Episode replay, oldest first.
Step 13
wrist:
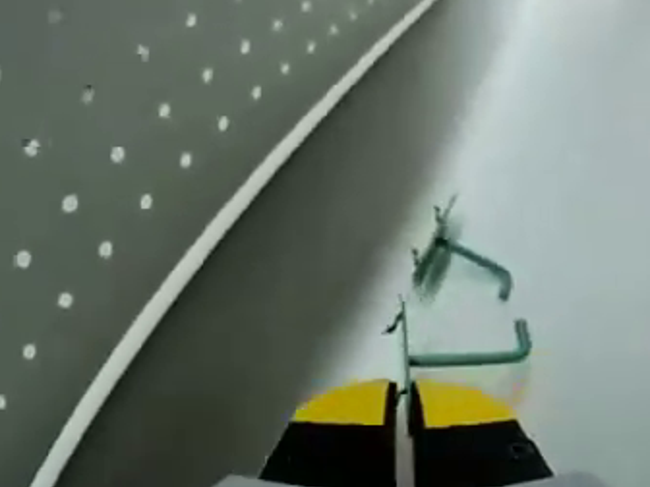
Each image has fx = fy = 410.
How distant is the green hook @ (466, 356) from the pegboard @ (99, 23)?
180 mm.
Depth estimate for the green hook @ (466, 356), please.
155 mm.
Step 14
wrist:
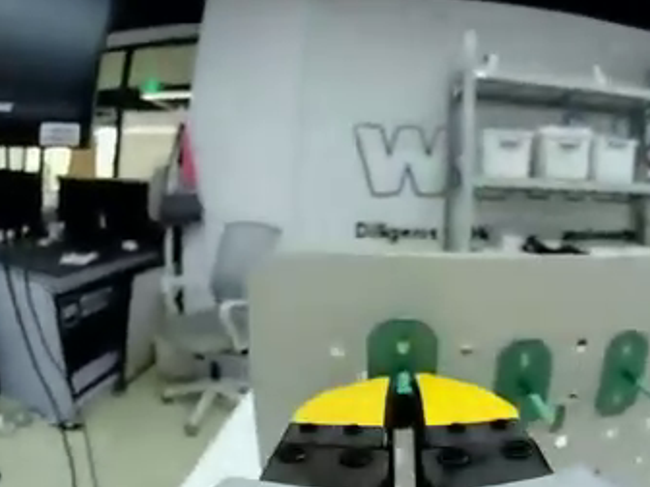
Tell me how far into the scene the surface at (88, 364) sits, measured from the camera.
1856 mm.
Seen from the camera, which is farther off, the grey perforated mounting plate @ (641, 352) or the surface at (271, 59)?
The surface at (271, 59).
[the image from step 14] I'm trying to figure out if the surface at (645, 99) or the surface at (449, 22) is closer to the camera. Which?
The surface at (645, 99).
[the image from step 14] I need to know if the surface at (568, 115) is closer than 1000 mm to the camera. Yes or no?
No.
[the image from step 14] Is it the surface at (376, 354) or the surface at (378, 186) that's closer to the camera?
The surface at (376, 354).
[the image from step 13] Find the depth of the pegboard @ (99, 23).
104 mm.
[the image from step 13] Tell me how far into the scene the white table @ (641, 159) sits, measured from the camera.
201 mm.
